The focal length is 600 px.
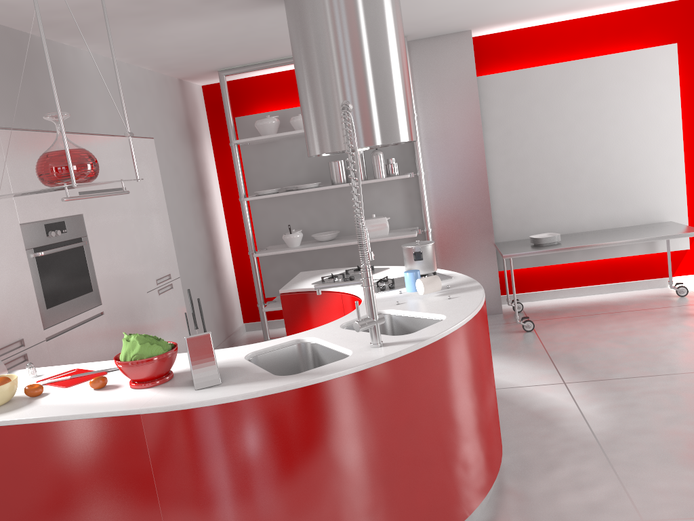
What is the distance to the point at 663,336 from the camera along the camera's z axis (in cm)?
446

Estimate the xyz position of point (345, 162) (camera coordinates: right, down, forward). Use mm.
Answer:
(-15, -868, 5328)

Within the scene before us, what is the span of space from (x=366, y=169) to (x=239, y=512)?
3717 mm

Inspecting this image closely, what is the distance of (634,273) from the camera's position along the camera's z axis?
581cm

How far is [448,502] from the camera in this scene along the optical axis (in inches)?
92.4

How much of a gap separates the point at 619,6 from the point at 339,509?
5034 millimetres

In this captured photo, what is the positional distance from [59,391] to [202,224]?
3547 millimetres

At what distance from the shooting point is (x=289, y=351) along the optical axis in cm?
251

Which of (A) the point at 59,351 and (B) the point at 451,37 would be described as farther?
(B) the point at 451,37

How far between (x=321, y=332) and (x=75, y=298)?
1881 millimetres

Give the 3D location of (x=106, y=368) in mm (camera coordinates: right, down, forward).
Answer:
(-1002, 451, 2508)

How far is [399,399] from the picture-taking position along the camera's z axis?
2167 millimetres

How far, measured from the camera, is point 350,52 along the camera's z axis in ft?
10.2

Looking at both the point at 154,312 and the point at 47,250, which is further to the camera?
the point at 154,312

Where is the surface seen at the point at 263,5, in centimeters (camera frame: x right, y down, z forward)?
(-51, -155, 366)

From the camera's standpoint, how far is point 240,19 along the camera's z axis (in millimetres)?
3897

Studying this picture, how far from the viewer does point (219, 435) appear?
197 cm

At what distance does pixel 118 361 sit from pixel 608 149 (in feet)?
15.5

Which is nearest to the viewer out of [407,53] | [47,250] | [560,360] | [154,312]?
[47,250]

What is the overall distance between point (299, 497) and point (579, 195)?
172 inches

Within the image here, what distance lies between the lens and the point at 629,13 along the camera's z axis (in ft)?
17.8

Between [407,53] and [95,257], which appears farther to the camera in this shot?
[407,53]

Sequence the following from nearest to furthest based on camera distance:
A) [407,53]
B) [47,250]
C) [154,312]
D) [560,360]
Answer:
[47,250]
[560,360]
[154,312]
[407,53]
